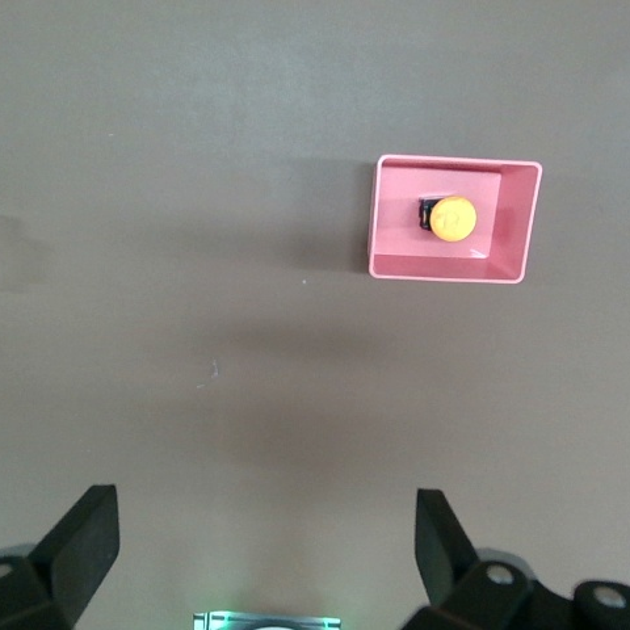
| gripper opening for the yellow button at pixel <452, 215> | 0.04 metres |
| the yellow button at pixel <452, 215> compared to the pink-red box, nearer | the yellow button |
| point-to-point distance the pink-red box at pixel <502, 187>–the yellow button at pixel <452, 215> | 0.11 metres |
